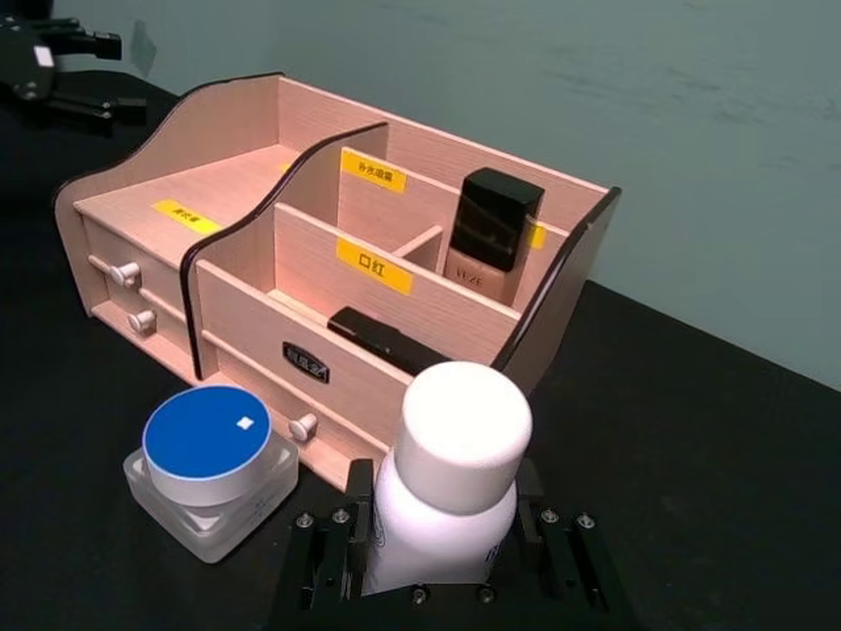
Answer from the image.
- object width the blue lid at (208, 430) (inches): 2.1
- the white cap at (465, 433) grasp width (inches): 1.2
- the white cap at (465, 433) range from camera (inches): 4.9
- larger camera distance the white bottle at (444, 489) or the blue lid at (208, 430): blue lid
